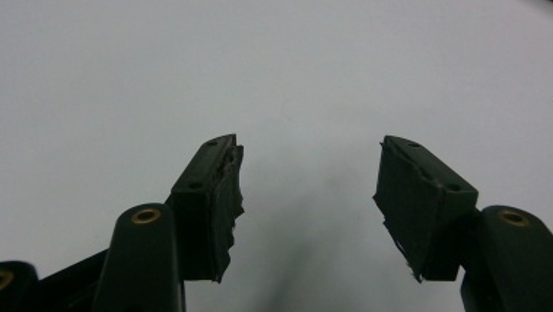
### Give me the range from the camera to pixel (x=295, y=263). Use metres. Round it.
0.14 m

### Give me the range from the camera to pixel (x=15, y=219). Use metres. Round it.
0.16 m

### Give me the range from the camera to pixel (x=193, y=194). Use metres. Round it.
0.07 m

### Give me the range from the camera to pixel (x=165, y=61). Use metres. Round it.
0.21 m

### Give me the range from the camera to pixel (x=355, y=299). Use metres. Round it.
0.13 m

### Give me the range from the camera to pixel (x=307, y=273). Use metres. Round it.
0.13 m

